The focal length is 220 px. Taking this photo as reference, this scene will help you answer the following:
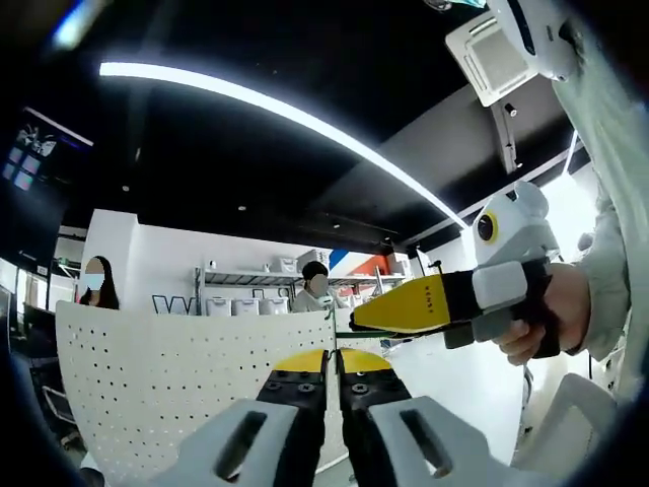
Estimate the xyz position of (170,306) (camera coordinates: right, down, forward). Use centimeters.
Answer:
(-193.3, 71.7, 203.4)

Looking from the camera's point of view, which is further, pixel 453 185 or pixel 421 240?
pixel 421 240

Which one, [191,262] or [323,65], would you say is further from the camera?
[191,262]

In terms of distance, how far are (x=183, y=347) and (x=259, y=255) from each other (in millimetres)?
3043

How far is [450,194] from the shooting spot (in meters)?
3.70

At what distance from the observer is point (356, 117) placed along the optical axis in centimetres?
209.0

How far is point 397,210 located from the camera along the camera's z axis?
392.6cm

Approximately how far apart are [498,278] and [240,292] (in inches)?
121.49

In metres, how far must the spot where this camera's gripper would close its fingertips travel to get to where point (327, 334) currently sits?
0.34

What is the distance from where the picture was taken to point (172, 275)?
7.212ft

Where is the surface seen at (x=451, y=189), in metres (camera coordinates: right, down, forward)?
(2.368, -1.137, 3.546)

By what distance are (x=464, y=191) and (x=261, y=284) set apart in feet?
13.76

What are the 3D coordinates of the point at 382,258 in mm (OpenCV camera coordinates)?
(1333, 246, 5206)

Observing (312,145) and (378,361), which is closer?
(378,361)

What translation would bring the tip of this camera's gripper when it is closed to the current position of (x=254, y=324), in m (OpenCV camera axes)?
(-0.127, 0.081, 0.216)

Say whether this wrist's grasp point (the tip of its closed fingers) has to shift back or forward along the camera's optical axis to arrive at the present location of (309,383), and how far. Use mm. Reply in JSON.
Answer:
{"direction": "back", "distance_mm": 51}

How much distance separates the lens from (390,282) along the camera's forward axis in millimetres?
4486

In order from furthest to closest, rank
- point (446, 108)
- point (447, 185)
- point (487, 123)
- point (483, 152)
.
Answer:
point (447, 185)
point (483, 152)
point (487, 123)
point (446, 108)

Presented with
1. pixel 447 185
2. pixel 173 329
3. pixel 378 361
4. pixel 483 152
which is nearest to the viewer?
pixel 378 361

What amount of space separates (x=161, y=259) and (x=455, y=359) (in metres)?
3.13

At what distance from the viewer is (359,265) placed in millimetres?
4747

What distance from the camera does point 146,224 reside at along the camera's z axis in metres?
2.16

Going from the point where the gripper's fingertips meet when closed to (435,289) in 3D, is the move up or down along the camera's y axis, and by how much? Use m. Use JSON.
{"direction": "up", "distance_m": 0.032}

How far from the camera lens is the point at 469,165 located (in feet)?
9.75

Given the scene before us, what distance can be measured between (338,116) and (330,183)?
1.01 metres

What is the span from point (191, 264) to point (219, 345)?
8.881 feet

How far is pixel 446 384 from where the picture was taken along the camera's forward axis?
1.933 ft
